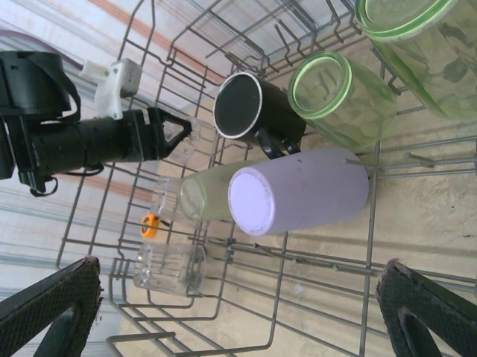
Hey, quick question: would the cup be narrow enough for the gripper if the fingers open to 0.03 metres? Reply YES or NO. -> NO.
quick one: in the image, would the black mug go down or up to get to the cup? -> Down.
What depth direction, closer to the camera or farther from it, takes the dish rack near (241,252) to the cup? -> Closer.
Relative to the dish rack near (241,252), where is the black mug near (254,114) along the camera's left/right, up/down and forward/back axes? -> Right by 0.012 metres / up by 0.188 metres / back by 0.145 metres.
